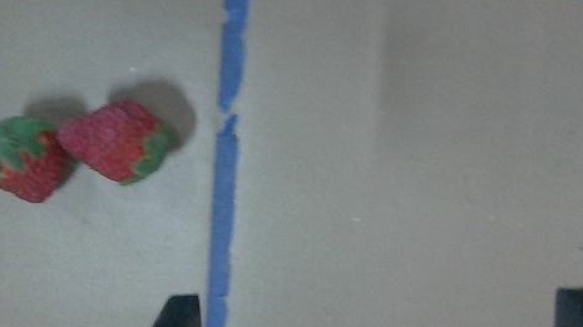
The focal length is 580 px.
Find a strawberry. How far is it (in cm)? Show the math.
Pixel: (120, 140)
Edges: (84, 115), (159, 165)
Apparent span = √((159 − 84)² + (165 − 115)²) = 90 px
Real span ≈ 3.4 cm
Depth = focal length × real span / apparent span = 580 × 3.4 / 90 = 21.9 cm
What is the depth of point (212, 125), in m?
0.24
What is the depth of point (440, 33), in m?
0.22
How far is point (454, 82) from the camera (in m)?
0.23
